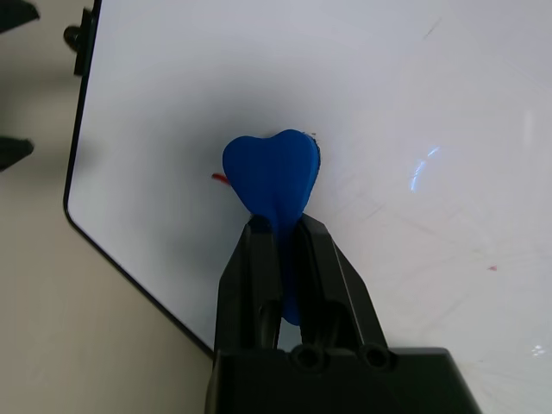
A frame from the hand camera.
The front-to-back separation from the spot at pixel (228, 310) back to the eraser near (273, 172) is 3.9 cm.
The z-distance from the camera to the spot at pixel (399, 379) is 6.3 cm.
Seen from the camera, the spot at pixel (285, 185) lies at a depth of 12.2 cm.
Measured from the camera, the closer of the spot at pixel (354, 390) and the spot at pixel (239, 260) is the spot at pixel (354, 390).
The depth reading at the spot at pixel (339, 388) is 6.1 cm.
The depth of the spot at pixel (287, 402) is 5.8 cm.
